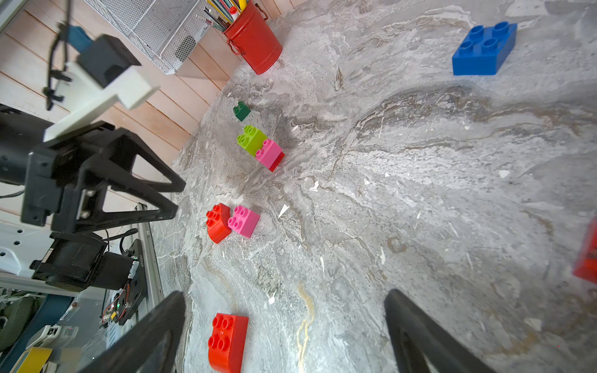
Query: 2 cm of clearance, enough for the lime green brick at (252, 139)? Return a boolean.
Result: false
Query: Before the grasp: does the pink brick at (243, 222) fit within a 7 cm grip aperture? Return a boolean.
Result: true
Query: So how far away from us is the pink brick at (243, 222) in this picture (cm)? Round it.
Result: Measured from the camera, the pink brick at (243, 222) is 28 cm away.
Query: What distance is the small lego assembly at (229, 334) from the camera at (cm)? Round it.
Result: Measured from the camera, the small lego assembly at (229, 334) is 21 cm away.
